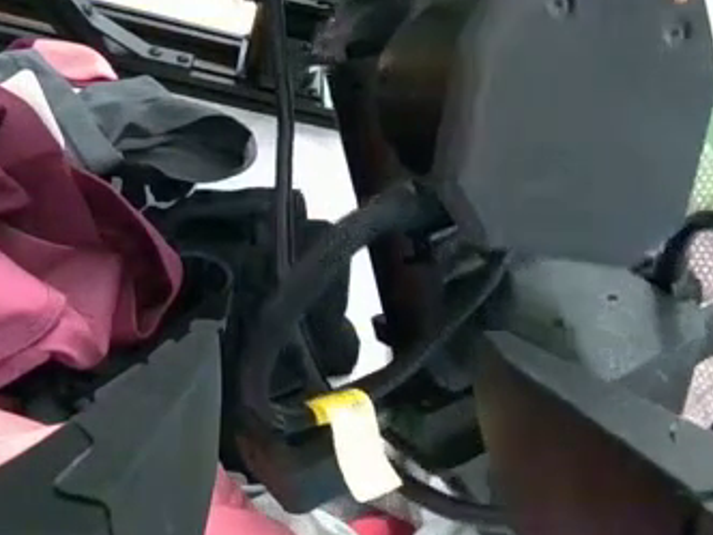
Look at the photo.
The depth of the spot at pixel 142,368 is 9 cm.
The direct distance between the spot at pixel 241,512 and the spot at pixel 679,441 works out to 18 cm.
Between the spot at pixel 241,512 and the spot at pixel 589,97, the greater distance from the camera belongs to the spot at pixel 241,512.
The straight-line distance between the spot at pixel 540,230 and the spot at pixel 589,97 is 3 cm.
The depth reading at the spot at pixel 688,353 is 20 cm.
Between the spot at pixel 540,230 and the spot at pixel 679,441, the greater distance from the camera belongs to the spot at pixel 540,230.
